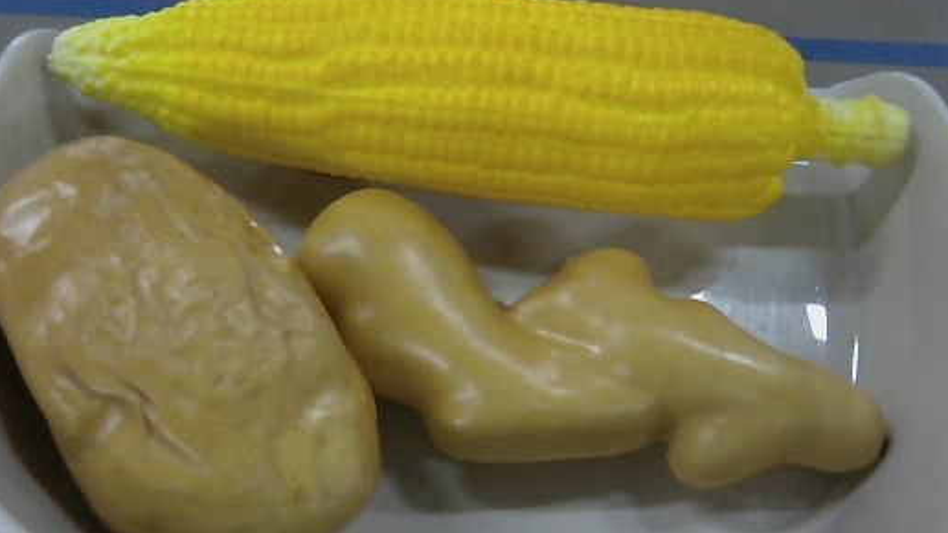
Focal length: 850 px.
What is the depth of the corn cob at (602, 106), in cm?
19.4
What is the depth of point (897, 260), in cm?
21.3
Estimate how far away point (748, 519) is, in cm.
19.2
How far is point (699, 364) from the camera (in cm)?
17.6
